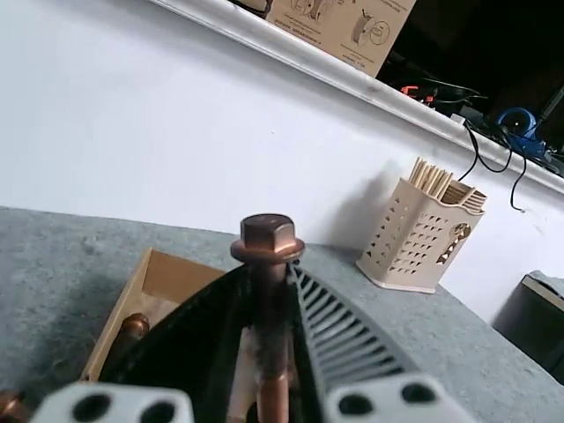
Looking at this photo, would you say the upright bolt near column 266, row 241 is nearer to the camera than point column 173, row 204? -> Yes
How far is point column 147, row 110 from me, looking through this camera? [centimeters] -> 46.4 cm
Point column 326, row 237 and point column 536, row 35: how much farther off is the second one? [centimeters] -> 37.0 cm
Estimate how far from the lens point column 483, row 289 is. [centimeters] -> 99.4 cm
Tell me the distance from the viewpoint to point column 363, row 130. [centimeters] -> 64.0 cm
